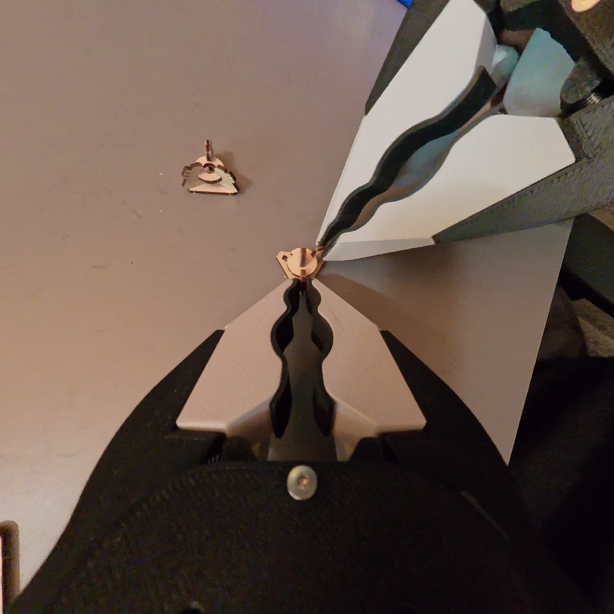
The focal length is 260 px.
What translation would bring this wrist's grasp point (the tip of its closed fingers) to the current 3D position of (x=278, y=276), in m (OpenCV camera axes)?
(-0.017, -0.004, 0.005)

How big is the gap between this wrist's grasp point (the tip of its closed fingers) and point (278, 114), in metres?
0.131

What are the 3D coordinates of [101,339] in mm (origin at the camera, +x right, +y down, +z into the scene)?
(-103, 16, 129)

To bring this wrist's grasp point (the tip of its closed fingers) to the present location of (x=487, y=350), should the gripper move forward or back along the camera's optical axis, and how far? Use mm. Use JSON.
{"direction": "forward", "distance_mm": 22}

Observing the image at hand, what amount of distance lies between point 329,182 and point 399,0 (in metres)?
0.229

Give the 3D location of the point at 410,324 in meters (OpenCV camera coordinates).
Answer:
(0.067, 0.011, 0.168)

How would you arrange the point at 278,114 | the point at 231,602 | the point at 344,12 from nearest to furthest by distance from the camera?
1. the point at 231,602
2. the point at 278,114
3. the point at 344,12

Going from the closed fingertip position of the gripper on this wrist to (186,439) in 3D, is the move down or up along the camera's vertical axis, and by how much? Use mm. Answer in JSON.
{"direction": "down", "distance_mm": 46}

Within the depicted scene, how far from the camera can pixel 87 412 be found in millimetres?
121

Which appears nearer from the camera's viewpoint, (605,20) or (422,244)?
(605,20)

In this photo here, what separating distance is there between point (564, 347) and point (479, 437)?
314 millimetres

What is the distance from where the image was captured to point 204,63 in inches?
7.26

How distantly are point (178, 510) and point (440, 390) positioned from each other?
0.068m

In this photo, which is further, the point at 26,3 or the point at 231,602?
the point at 26,3

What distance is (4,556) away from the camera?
0.339ft

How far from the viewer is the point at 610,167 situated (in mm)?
65

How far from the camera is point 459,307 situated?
0.586ft

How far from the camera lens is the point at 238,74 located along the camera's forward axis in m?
0.188

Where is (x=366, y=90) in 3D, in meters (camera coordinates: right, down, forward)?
(0.049, -0.179, 0.212)

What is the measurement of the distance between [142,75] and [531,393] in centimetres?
35.3

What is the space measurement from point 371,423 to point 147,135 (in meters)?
0.204

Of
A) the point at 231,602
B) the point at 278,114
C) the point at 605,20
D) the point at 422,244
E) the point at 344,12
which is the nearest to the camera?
the point at 231,602

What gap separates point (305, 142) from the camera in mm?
186

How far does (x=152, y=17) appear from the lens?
0.184 metres

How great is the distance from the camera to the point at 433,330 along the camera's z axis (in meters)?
0.170

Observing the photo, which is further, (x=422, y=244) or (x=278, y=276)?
(x=278, y=276)

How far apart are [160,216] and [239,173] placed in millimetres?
57
